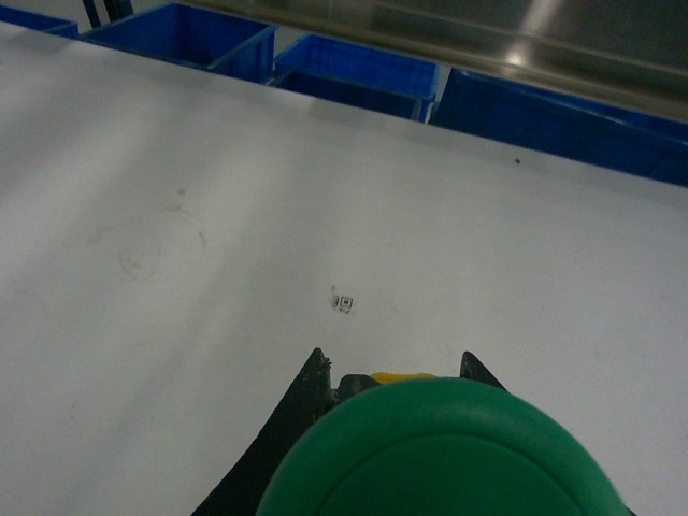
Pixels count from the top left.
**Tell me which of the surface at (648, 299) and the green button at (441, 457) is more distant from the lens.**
the surface at (648, 299)

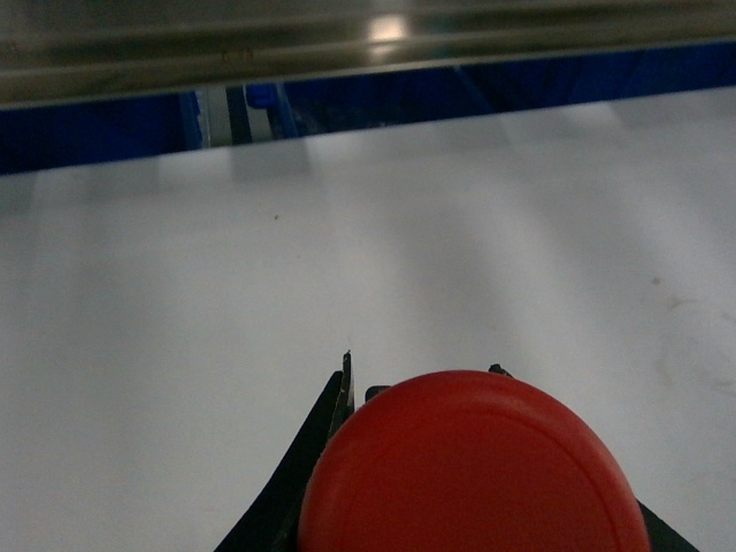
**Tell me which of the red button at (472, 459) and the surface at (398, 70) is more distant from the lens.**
the surface at (398, 70)

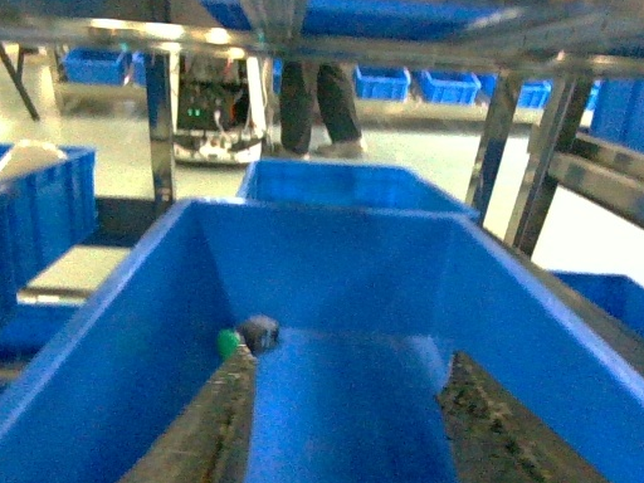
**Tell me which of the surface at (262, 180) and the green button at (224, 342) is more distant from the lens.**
the surface at (262, 180)

